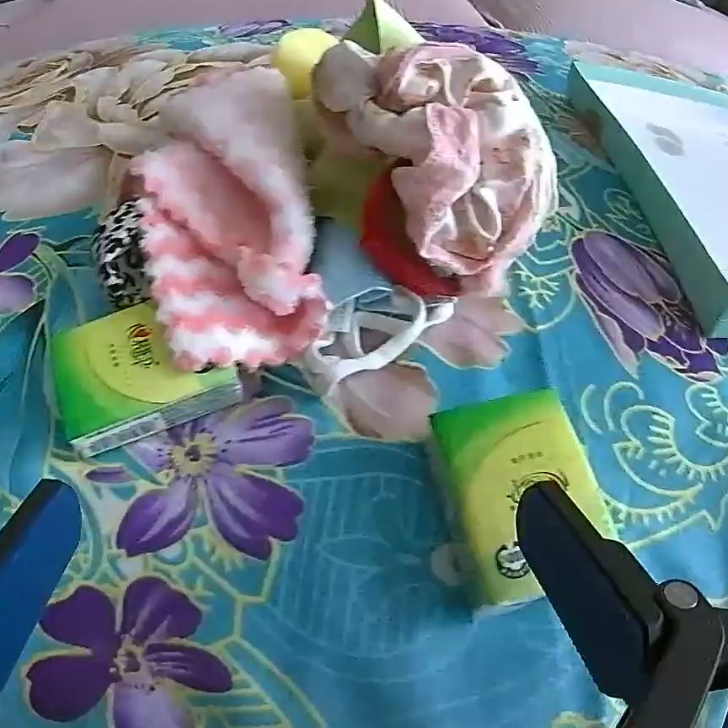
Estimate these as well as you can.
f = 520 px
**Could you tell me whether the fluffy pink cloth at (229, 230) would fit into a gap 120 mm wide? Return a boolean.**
true

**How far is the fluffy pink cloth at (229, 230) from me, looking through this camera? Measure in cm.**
19.1 cm or so.

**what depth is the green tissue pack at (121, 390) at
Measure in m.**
Maybe 0.169 m.

